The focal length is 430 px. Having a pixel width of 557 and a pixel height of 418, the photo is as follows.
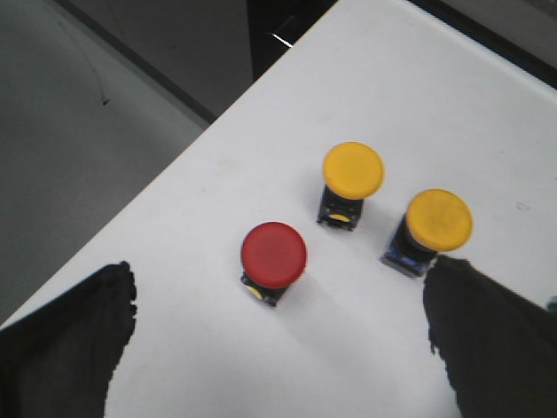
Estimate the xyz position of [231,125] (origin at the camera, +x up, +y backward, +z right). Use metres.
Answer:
(0.069, -0.359, -0.040)

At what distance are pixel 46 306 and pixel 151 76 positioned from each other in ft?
4.20

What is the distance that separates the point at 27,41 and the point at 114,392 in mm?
1378

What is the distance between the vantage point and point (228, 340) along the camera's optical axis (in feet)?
0.99

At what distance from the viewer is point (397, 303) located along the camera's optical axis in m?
0.31

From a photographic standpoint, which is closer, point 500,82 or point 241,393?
point 241,393

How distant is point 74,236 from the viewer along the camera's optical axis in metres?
1.11

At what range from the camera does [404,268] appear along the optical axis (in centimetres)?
30.7

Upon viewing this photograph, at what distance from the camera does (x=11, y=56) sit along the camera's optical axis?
1.30m

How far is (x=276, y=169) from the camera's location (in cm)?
34.6

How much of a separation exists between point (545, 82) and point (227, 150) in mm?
282

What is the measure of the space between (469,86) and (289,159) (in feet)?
0.56

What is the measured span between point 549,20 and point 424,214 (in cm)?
21.3

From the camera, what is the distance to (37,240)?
1.11m

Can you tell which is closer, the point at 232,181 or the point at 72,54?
the point at 232,181

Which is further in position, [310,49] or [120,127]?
[120,127]

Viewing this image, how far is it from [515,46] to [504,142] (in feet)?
0.31

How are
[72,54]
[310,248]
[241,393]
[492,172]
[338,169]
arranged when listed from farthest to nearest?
[72,54] > [492,172] > [310,248] > [241,393] > [338,169]

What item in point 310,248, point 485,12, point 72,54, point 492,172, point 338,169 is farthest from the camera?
point 72,54

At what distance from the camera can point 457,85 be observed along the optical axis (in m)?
0.37

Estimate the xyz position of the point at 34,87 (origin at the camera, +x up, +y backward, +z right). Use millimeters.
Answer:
(355, -1267, -712)

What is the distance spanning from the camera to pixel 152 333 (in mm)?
304

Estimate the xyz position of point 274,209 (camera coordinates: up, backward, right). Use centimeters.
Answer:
(0.0, -33.5, -0.3)
